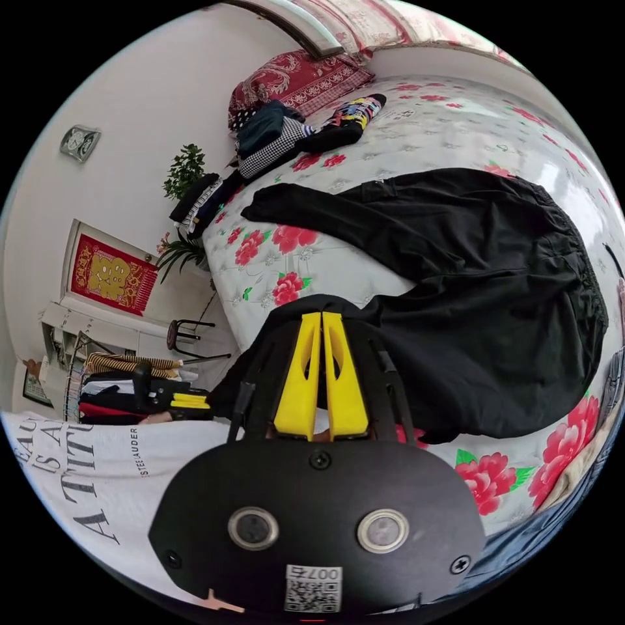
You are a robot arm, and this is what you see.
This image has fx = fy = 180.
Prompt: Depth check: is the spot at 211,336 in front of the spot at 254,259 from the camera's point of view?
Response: no

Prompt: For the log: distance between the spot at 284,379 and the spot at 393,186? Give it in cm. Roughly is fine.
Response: 36 cm

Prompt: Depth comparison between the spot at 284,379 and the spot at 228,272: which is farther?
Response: the spot at 228,272

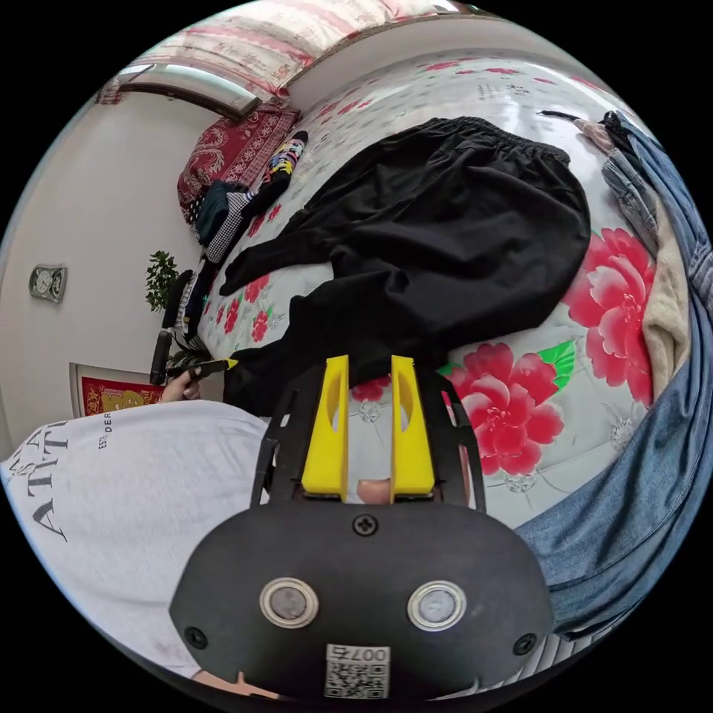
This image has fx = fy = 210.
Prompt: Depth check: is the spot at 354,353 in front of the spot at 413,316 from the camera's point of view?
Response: no

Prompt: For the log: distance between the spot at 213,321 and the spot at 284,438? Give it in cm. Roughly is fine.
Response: 82 cm

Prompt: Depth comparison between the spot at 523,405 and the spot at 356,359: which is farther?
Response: the spot at 356,359

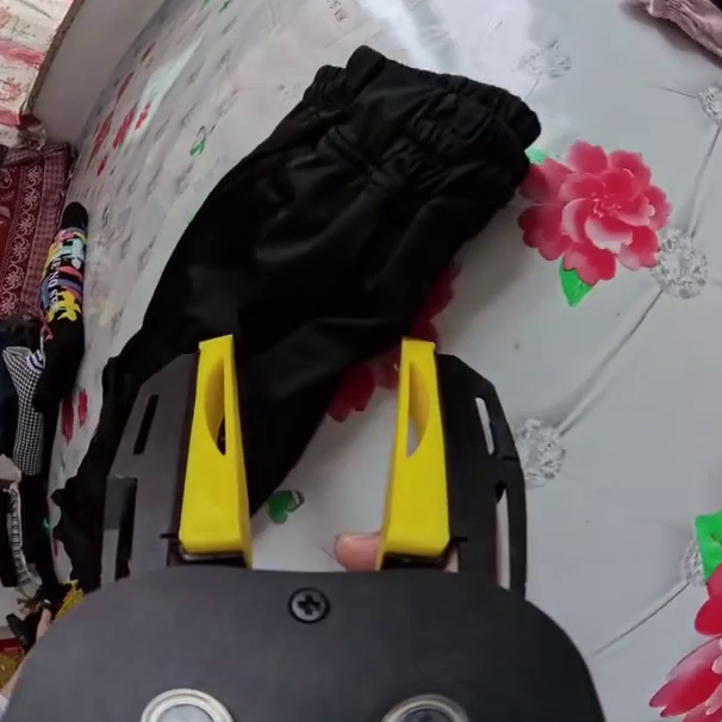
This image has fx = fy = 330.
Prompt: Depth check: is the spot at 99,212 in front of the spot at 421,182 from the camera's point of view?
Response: no

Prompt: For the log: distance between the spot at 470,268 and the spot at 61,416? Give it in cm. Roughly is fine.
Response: 80 cm

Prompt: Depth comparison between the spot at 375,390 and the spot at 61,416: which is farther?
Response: the spot at 61,416

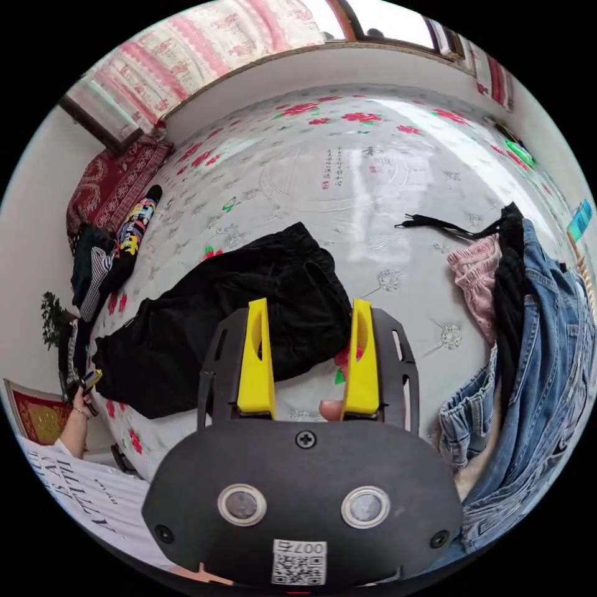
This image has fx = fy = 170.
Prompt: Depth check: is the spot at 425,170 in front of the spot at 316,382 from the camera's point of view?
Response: no

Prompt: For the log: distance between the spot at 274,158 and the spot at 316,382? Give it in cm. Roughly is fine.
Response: 48 cm

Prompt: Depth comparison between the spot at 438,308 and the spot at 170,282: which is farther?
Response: the spot at 170,282

